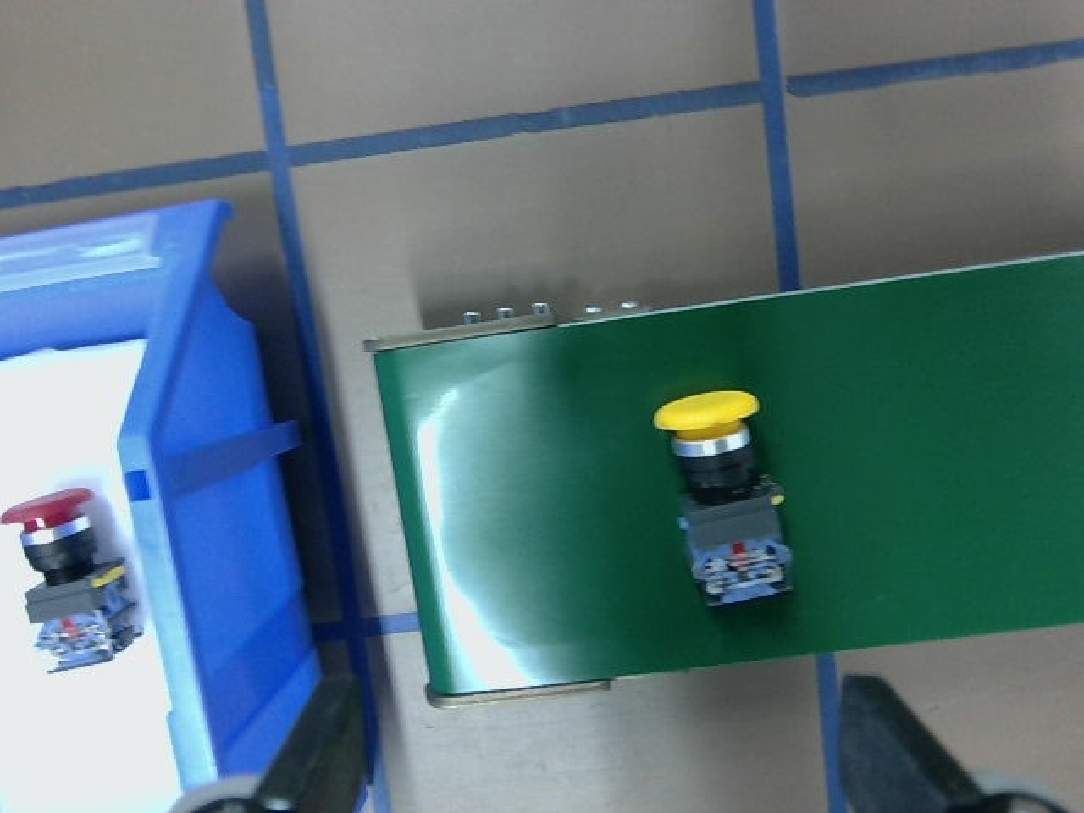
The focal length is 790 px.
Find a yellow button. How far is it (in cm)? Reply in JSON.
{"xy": [705, 415], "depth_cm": 30.1}
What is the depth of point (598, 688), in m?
0.333
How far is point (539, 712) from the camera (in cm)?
40.9
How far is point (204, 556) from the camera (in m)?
0.298
